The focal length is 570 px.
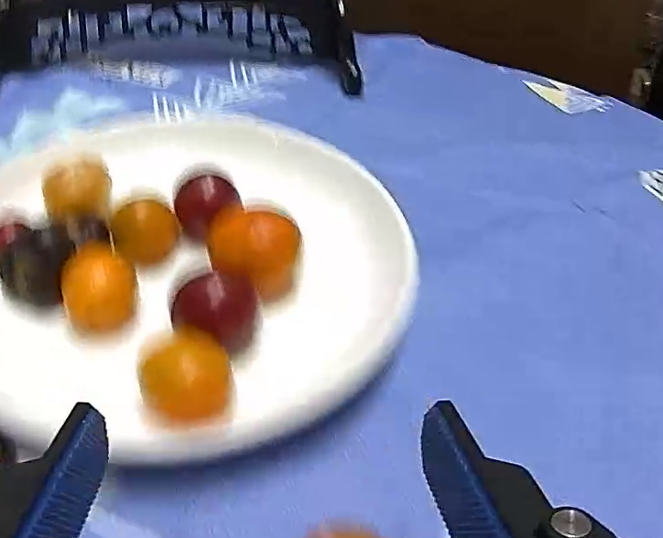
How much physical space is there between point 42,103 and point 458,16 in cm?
93.7

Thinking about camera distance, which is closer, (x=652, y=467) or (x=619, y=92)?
(x=652, y=467)

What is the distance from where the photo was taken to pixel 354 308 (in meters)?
0.272

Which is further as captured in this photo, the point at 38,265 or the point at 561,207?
the point at 561,207

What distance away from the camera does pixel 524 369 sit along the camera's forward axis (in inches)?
10.45

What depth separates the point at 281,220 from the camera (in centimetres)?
26.5

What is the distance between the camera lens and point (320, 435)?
0.747ft

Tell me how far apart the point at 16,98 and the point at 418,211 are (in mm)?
397

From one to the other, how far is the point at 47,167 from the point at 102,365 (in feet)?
0.517

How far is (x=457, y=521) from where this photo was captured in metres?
0.094

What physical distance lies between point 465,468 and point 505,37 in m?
1.180

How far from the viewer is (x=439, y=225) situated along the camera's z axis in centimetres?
35.5

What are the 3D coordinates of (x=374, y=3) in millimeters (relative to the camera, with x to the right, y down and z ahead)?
(110, -595, 1170)

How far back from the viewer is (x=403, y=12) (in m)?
1.157

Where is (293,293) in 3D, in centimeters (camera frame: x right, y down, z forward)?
(-1.9, 1.2, 28.6)

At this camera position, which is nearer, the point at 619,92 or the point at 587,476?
the point at 587,476

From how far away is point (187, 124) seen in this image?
0.362 metres

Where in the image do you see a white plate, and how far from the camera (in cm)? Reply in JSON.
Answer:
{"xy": [355, 367], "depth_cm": 21.6}
